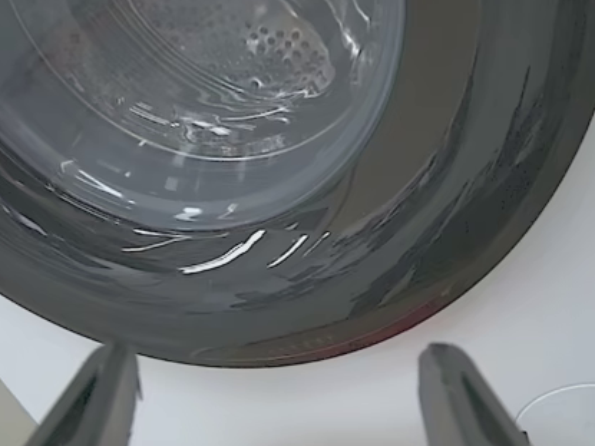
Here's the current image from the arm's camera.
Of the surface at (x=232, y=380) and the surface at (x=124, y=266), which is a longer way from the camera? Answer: surface at (x=232, y=380)
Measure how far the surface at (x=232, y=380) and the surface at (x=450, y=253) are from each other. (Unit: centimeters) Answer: 23.8
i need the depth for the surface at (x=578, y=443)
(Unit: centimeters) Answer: 52.6
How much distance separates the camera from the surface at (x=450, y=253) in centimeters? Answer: 39.2
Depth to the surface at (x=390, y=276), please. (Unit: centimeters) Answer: 41.3
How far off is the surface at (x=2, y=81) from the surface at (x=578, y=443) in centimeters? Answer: 48.2
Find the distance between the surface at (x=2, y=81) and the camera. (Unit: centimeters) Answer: 45.1
